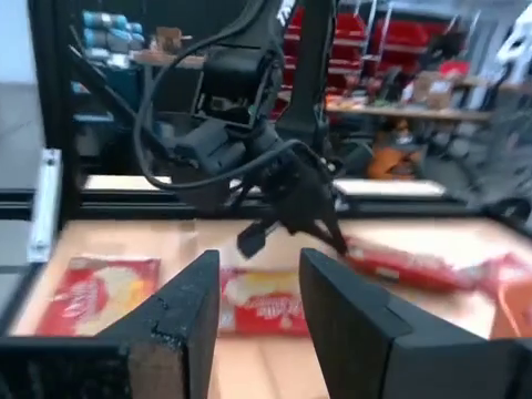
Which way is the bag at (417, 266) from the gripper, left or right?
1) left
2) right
2
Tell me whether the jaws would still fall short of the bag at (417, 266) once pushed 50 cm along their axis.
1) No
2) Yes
1
